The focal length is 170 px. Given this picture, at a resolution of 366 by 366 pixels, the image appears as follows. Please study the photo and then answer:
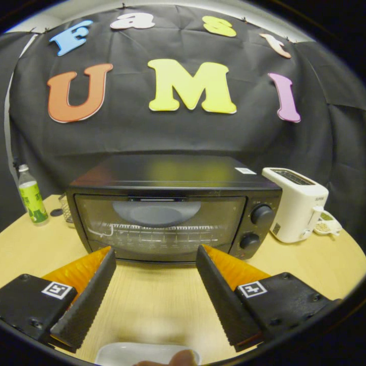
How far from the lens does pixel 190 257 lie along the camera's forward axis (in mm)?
262

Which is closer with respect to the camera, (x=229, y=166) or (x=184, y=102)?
(x=229, y=166)

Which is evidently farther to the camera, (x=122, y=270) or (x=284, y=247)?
(x=284, y=247)

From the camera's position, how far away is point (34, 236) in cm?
28.9

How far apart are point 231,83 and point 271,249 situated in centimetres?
69.7

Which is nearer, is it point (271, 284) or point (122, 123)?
point (271, 284)

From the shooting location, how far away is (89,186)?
0.198 meters

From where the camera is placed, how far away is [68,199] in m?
0.202

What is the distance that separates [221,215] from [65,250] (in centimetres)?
34.0

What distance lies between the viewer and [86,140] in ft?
1.701

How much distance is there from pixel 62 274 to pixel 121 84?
2.227 ft

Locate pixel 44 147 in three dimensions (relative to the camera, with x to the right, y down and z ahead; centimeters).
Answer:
(-55.2, -18.0, 48.8)

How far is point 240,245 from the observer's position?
0.833 ft

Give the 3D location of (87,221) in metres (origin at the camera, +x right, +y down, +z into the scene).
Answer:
(-0.144, 0.068, 0.218)

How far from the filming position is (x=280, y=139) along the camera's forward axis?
636mm

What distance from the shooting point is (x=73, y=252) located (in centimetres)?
27.5

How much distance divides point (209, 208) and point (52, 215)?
480 mm
